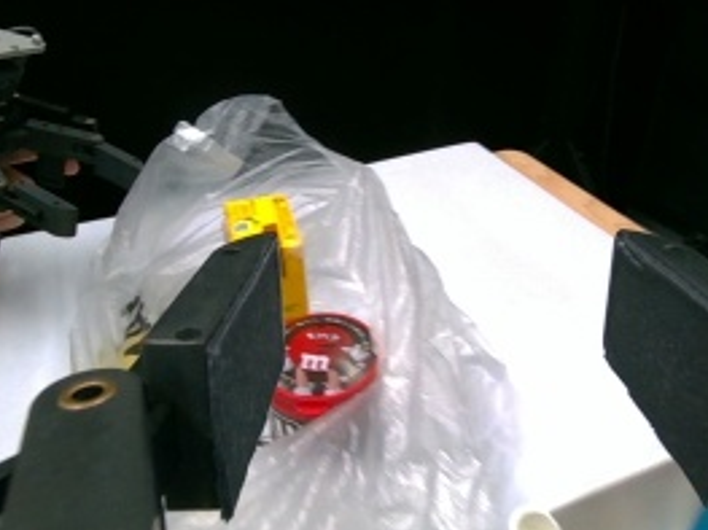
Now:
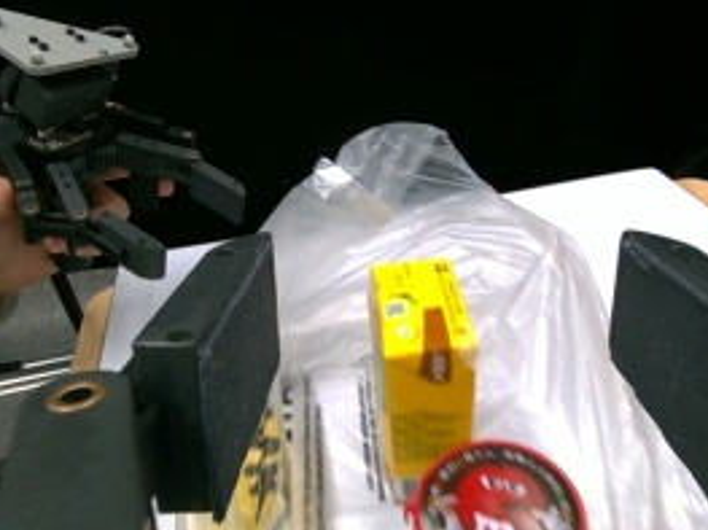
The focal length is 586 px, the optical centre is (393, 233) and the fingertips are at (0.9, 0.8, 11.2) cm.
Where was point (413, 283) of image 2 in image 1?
[256, 211]
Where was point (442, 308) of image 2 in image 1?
[277, 224]
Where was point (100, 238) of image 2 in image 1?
[18, 202]
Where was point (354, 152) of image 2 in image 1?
[208, 119]
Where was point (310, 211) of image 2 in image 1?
[173, 164]
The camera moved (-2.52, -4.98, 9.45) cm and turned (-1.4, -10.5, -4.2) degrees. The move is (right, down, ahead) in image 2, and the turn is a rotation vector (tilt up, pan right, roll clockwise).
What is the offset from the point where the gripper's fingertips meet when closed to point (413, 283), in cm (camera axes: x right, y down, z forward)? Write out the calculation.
Same point in image 1: (256, 211)
Lens distortion: small
Corrected for the turn = (256, 211) rotated by (1.4, 10.5, 4.2) degrees = (368, 191)
Disparity in y = 191 - 283 = -92 px
Pixels from centre = 191 - 233 = -42 px
Depth = (focal length * move down - pixels from centre * move ahead) / disparity = (586 * (-4.98) - (-42) * 9.45) / (-92) = (-2918.28 - (-396.9)) / (-92) = -2521.38 / (-92) = 27.4 cm
Right of the camera = (x - centre x) * depth / focal length = (413 - 393) * 27.4 / 586 = 0.9 cm
Down from the camera = (y - centre y) * depth / focal length = (283 - 233) * 27.4 / 586 = 2.3 cm
Offset = (right, down, depth) - fingertips = (0.9, 2.3, 27.4) - (0.9, 0.8, 11.2) = (0.0, 1.5, 16.2) cm
Is that point where the fingertips would close? no
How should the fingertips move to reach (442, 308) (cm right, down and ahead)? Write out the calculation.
Same point in image 1: (277, 224)
Lens distortion: small
Corrected for the turn = (277, 224) rotated by (1.4, 10.5, 4.2) degrees = (387, 206)
Disparity in y = 206 - 308 = -102 px
Pixels from centre = 206 - 233 = -27 px
Depth = (focal length * move down - pixels from centre * move ahead) / disparity = (586 * (-4.98) - (-27) * 9.45) / (-102) = (-2918.28 - (-255.15)) / (-102) = -2663.13 / (-102) = 26.1 cm
Right of the camera = (x - centre x) * depth / focal length = (442 - 393) * 26.1 / 586 = 2.2 cm
Down from the camera = (y - centre y) * depth / focal length = (308 - 233) * 26.1 / 586 = 3.3 cm
Offset = (right, down, depth) - fingertips = (2.2, 3.3, 26.1) - (0.9, 0.8, 11.2) = (1.3, 2.5, 14.9) cm
Is that point where the fingertips would close? no
